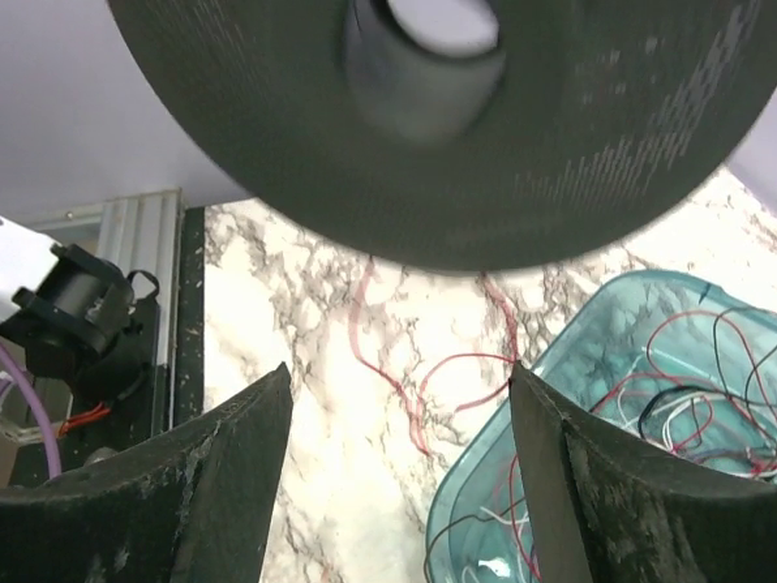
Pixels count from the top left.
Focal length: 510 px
**Robot, is the bin @ [489, 523] under 400 mm from your finger tips?**
yep

**State the distance between the gripper fingertips and the spool @ [522, 145]. (Unit: mm) Just the number.**
82

